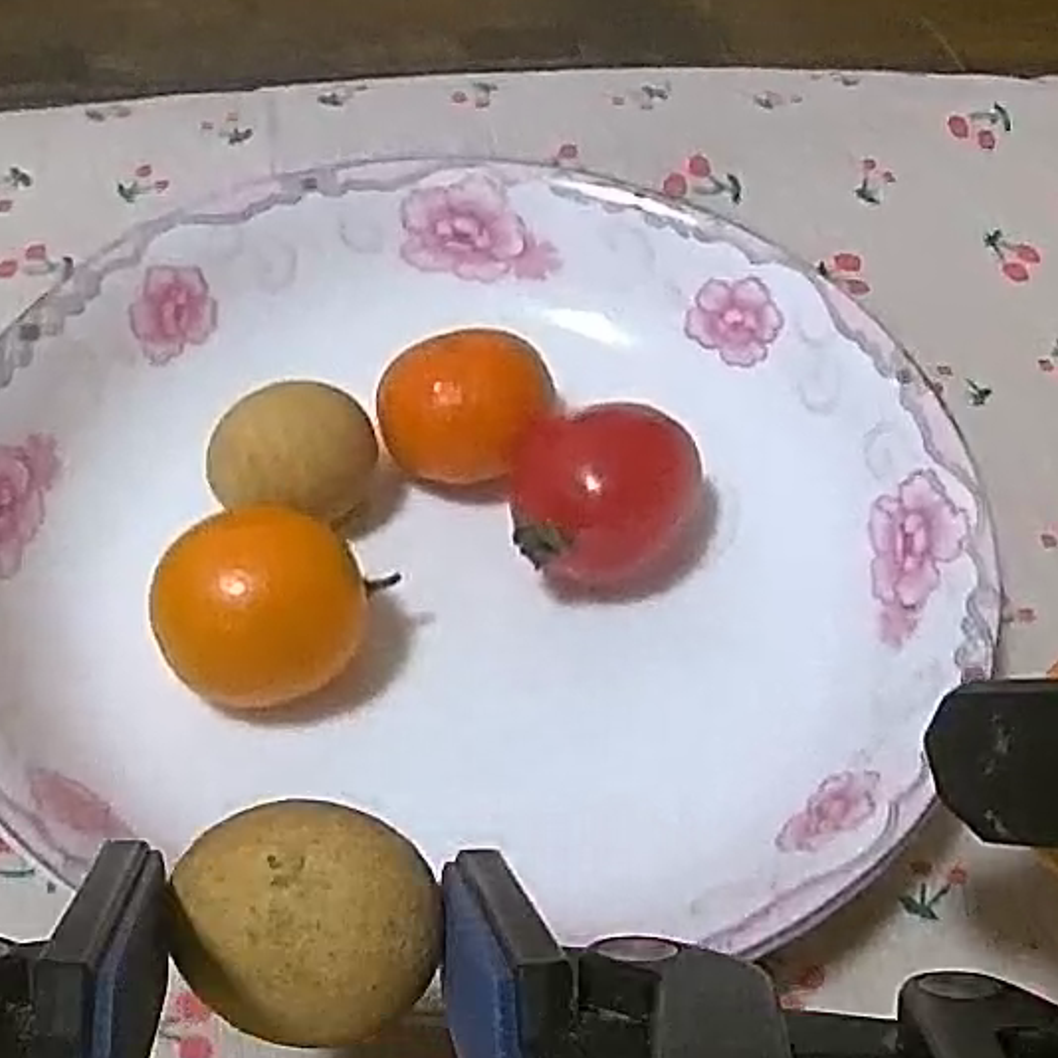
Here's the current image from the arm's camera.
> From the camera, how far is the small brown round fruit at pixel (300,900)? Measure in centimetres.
14.6 centimetres
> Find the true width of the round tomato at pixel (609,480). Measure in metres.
0.034 metres
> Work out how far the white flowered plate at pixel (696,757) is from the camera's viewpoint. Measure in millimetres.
248 millimetres
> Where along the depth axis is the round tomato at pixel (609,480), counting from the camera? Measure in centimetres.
25.6 centimetres
